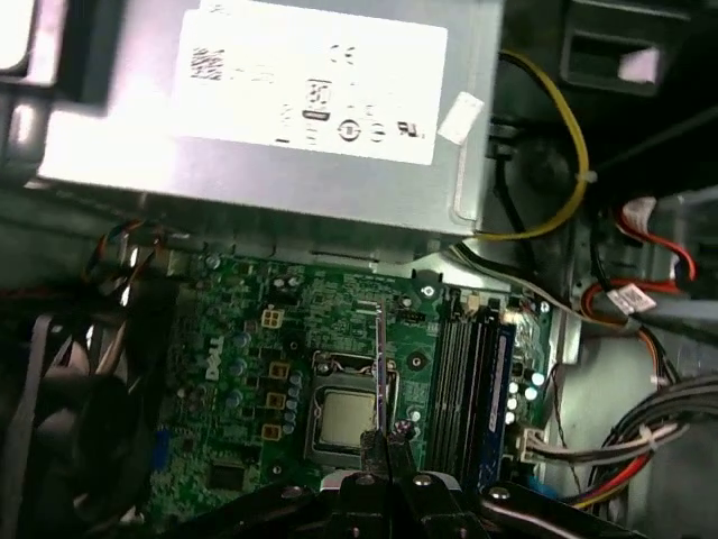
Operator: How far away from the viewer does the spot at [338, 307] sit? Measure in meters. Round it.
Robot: 0.27
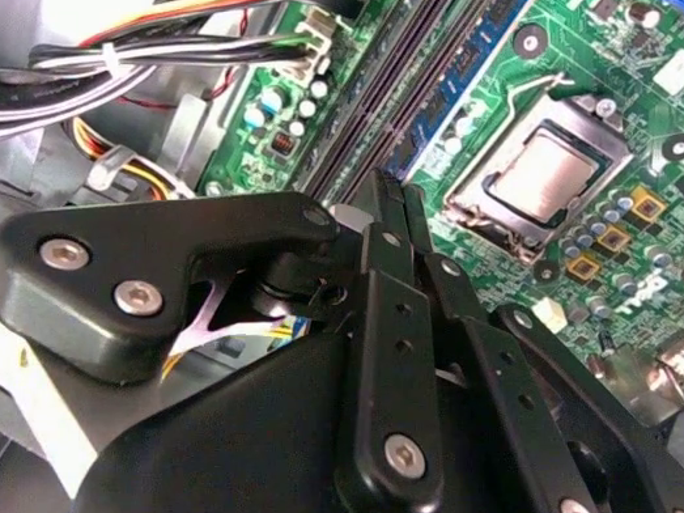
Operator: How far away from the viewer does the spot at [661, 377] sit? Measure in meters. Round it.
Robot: 0.26
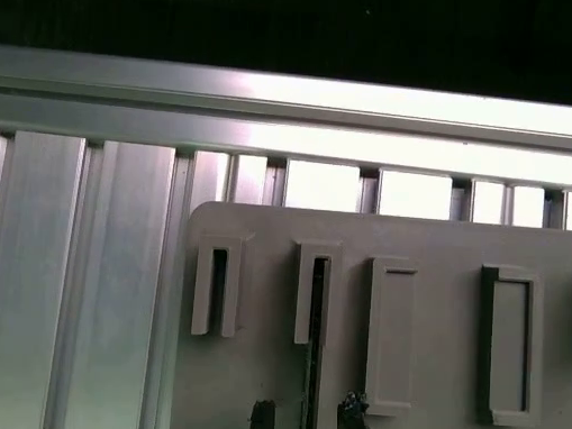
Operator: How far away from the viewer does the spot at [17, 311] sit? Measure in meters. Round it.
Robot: 0.18
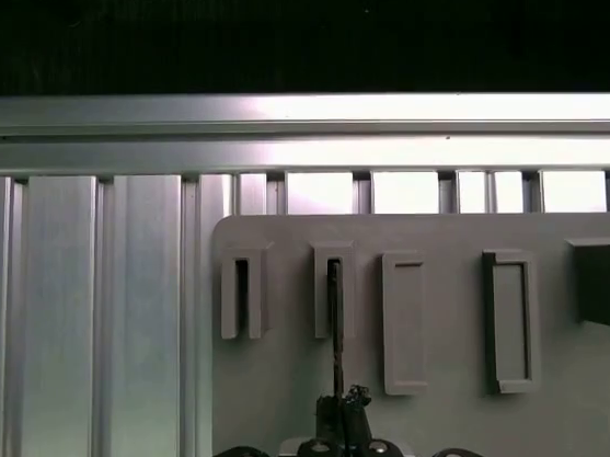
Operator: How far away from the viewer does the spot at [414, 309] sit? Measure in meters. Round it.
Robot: 0.18
